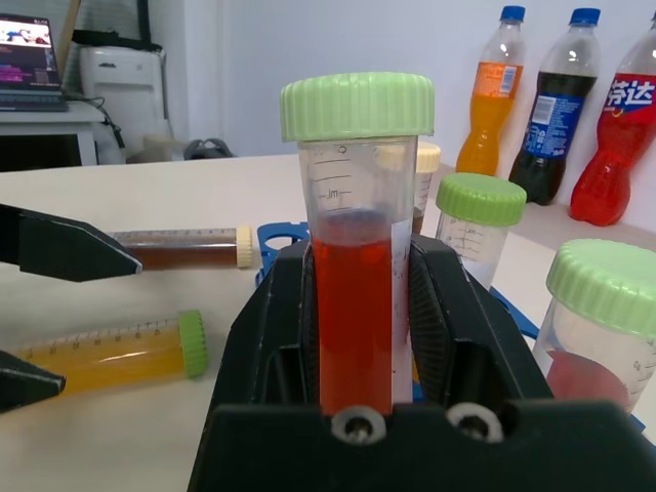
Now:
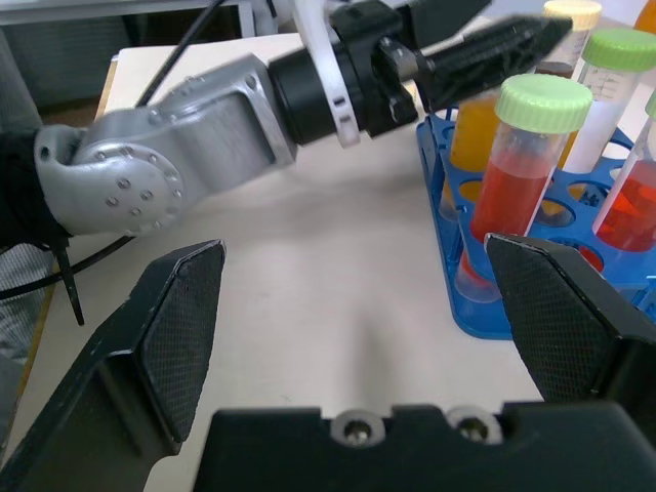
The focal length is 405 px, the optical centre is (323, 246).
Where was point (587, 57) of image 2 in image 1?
[443, 205]
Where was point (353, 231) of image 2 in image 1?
[143, 473]
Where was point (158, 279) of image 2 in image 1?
on the gripper
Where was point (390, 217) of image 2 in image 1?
hidden
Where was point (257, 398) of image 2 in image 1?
out of view
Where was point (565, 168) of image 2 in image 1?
hidden
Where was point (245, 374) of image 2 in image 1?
out of view
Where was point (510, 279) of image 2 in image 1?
on the gripper
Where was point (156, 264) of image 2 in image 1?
on the gripper
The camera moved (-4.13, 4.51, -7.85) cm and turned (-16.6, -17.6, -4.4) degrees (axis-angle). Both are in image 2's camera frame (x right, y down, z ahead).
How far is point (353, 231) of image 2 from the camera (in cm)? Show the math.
Match in image 1: (143, 473)
Lens distortion: small
Corrected for the turn = (143, 473) rotated by (16.6, 17.6, 4.4) degrees = (279, 318)
Disparity in y = 318 - 231 = 87 px
Pixels from centre = 318 - 246 = 72 px
Depth = (focal length * move down - pixels from centre * move ahead) / disparity = (405 * 4.51 - 72 * (-7.85)) / 87 = (1826.55 - (-565.2)) / 87 = 2391.75 / 87 = 27.5 cm
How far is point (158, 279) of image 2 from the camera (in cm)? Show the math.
Match in image 1: it moves with the camera, so can't triangulate
Estimated depth ≈ 7.5 cm
